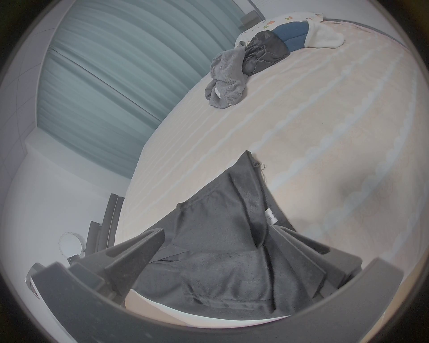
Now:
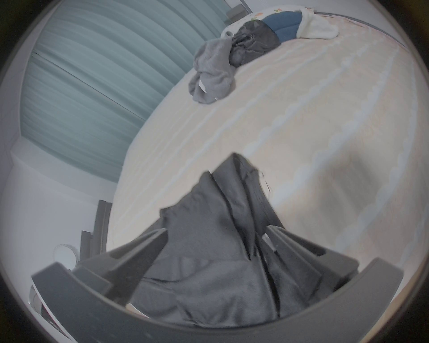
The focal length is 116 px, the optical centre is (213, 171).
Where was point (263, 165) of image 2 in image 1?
[265, 159]
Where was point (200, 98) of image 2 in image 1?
[216, 103]
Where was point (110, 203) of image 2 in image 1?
[121, 198]
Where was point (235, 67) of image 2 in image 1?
[247, 76]
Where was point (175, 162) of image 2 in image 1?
[191, 157]
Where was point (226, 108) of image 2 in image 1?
[237, 113]
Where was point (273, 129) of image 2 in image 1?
[275, 131]
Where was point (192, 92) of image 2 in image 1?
[208, 97]
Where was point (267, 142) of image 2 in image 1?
[269, 141]
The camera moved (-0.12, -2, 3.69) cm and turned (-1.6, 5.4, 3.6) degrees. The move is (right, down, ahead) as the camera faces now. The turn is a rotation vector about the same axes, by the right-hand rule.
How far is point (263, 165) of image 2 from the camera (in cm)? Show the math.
Match in image 1: (265, 159)
Lens distortion: small
Without the rotation = (265, 159) rotated by (1.6, -5.4, -3.6) degrees = (252, 153)
Disparity in y = 153 - 165 = -12 px
Pixels from centre = 153 - 171 = -18 px
Depth = (focal length × move down - pixels from centre × move ahead) / disparity = (116 × (-2) - (-18) × 3.69) / (-12) = (-232 - (-66.42)) / (-12) = -165.58 / (-12) = 13.8 cm
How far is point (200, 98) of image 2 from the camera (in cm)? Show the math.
Match in image 1: (216, 103)
Lens distortion: too large to triangulate
Depth ≈ 29.3 cm
